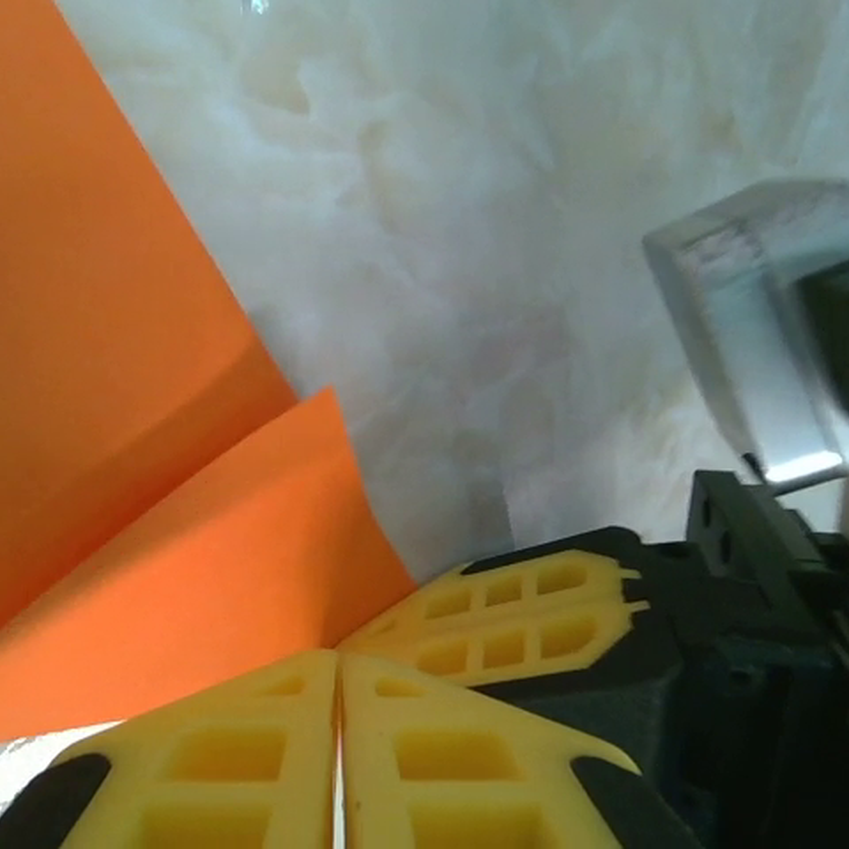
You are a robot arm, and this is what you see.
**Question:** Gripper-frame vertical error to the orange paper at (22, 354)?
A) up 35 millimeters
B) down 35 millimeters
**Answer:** A)

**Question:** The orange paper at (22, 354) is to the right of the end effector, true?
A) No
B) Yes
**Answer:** A)

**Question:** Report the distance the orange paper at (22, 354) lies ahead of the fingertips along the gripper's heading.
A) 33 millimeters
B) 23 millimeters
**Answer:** A)

